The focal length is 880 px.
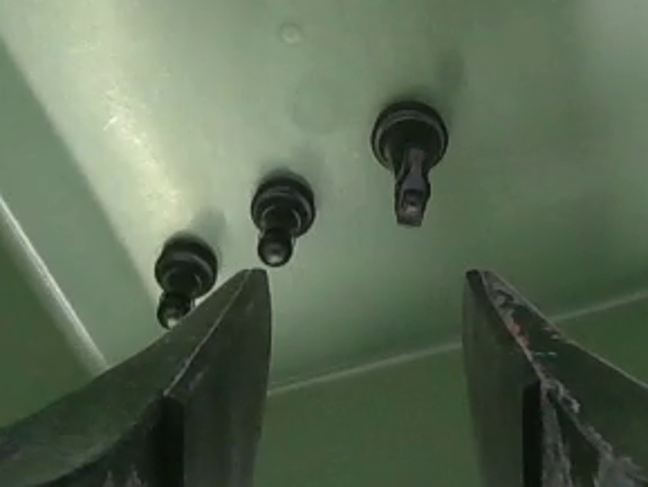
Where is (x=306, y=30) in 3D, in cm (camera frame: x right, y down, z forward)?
(-0.4, -4.8, 19.4)

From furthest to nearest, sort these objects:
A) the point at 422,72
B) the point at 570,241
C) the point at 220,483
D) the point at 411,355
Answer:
1. the point at 411,355
2. the point at 570,241
3. the point at 422,72
4. the point at 220,483

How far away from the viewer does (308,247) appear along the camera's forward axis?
0.737 ft

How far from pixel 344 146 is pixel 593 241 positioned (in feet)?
0.220

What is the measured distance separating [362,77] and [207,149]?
4.2 cm

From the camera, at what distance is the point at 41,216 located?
22.5cm

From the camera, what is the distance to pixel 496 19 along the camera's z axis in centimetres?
18.9

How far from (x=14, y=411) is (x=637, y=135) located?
0.529 feet

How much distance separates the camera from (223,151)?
0.212 meters

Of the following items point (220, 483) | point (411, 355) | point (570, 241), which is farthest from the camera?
point (411, 355)

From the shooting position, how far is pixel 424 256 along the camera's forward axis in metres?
0.223

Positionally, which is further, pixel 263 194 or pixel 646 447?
pixel 263 194

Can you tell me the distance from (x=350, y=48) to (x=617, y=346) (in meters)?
0.098

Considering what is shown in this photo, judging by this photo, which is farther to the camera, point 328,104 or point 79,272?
point 79,272

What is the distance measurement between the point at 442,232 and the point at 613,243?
4.3cm

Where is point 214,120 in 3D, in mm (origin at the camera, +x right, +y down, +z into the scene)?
(-26, -29, 207)

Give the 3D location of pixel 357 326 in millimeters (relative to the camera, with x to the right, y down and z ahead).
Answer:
(9, 22, 236)

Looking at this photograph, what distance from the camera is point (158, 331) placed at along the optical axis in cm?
24.2

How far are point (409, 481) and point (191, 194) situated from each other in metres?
0.086

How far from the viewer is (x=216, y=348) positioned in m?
0.110

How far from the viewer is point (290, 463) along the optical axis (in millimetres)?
224

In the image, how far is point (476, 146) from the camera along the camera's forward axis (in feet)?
0.675

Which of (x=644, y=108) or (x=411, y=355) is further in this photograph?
(x=411, y=355)
